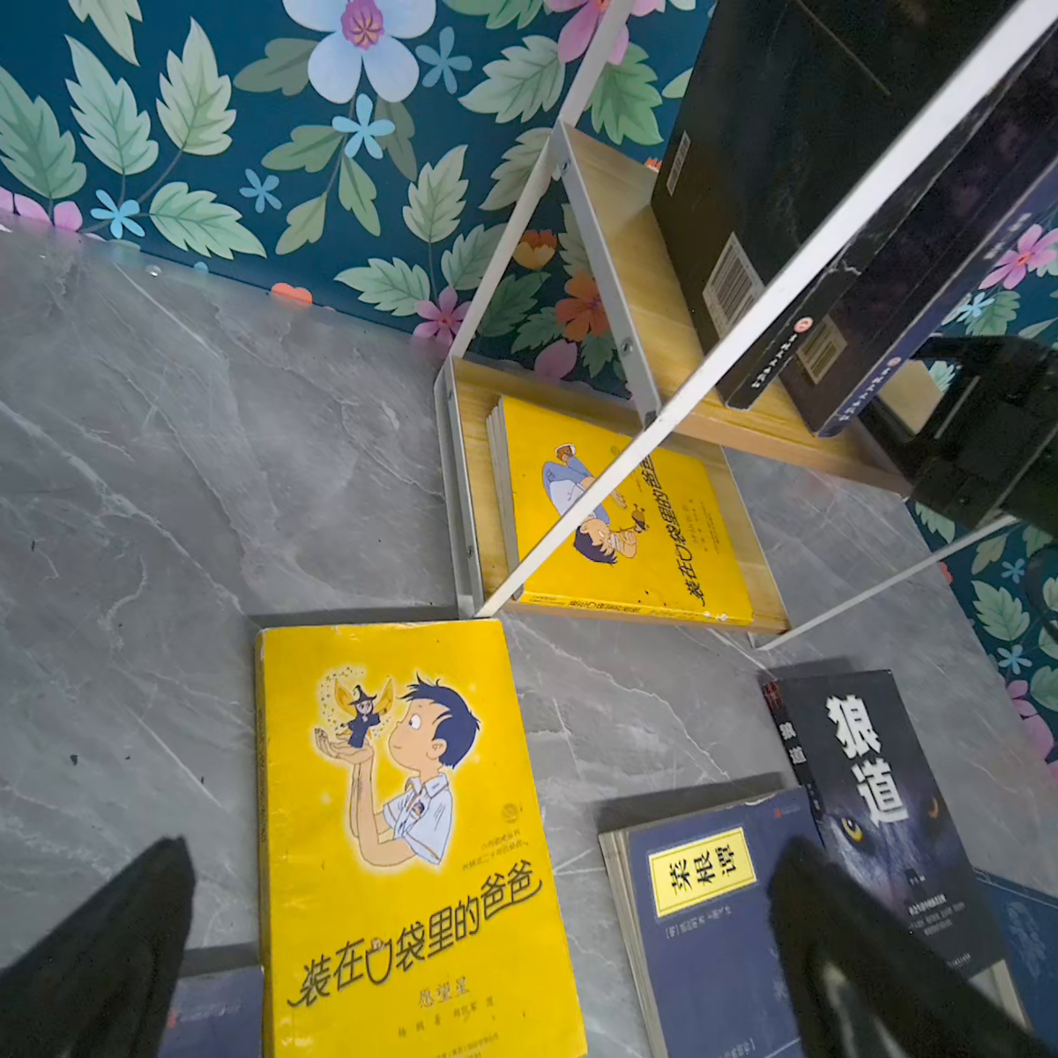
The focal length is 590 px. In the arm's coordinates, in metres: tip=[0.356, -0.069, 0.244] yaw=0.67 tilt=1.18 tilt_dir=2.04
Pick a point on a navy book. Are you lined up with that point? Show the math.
Navy book: at (692, 865)
Spot straight below the gripper: (250, 976)
Error right in the picture ~ 0.246 m
Error up in the picture ~ 0.055 m
Picture right, in the arm's axes = (cos(yaw), sin(yaw)) = (cos(0.67), sin(0.67)) = (0.784, 0.621)
Picture up, in the arm's axes = (-sin(yaw), cos(yaw)) = (-0.621, 0.784)
Move = error right * picture right + error up * picture up = 0.246 * (0.784, 0.621) + 0.055 * (-0.621, 0.784) = (0.159, 0.196) m
New position = tip + move = (0.356, -0.069) + (0.159, 0.196) = (0.515, 0.127) m
Length of the move = sqrt(0.159**2 + 0.196**2) = 0.252 m
Lined up (within 0.02 m)? 0.252 >= 0.02, so no
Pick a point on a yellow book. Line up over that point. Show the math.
Yellow book: at (410, 909)
Spot straight below the gripper: (250, 976)
Error right in the picture ~ 0.068 m
Error up in the picture ~ 0.026 m
Picture right, in the arm's axes = (cos(yaw), sin(yaw)) = (cos(0.67), sin(0.67)) = (0.784, 0.621)
Picture up, in the arm's axes = (-sin(yaw), cos(yaw)) = (-0.621, 0.784)
Move = error right * picture right + error up * picture up = 0.068 * (0.784, 0.621) + 0.026 * (-0.621, 0.784) = (0.037, 0.063) m
New position = tip + move = (0.356, -0.069) + (0.037, 0.063) = (0.393, -0.006) m
Length of the move = sqrt(0.037**2 + 0.063**2) = 0.073 m
Lined up already (within 0.02 m)? 0.073 >= 0.02, so no
